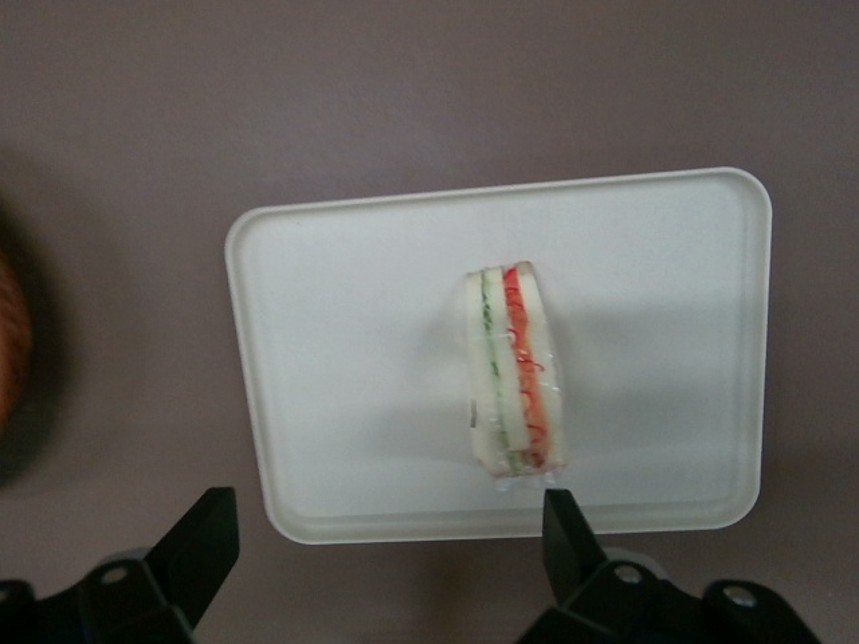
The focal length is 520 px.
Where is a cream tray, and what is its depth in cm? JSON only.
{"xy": [349, 336], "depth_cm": 39.1}
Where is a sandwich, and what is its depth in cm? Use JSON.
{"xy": [510, 369], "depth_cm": 32.2}
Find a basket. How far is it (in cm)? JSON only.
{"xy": [11, 336], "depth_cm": 36.0}
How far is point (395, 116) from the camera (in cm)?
35.9
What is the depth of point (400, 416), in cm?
40.1
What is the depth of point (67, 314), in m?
0.40
